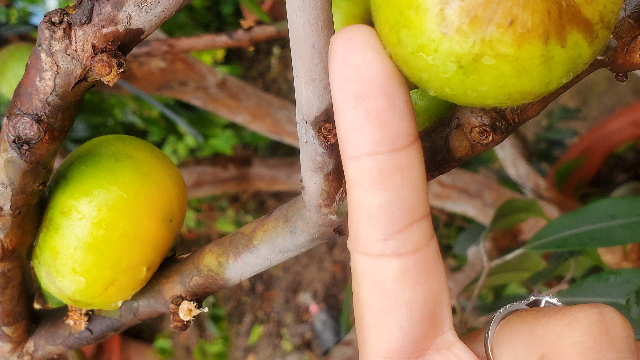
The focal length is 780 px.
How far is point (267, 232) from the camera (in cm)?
17.1
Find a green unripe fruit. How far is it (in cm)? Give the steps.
Position in the image: (107, 222)
Endpoints: (65, 303), (148, 142)
Span in pixels = √((148 - 65)² + (303 - 142)²) = 181 px
Actual span ≈ 4.1 cm
Distance from the camera = focal length · actual span / span in pixels = 780 · 4.1 / 181 = 17.7 cm
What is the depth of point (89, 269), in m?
0.173
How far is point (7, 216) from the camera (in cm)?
16.8
